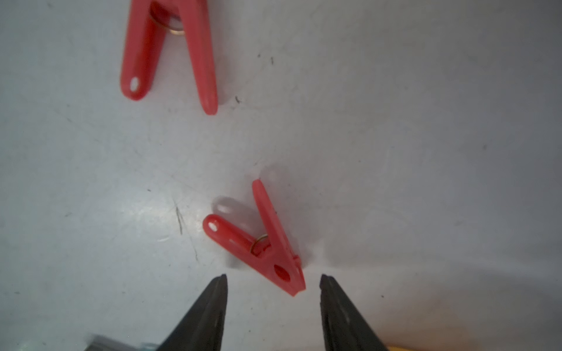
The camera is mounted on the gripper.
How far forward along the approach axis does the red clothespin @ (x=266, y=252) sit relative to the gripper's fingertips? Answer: Approximately 0.006 m
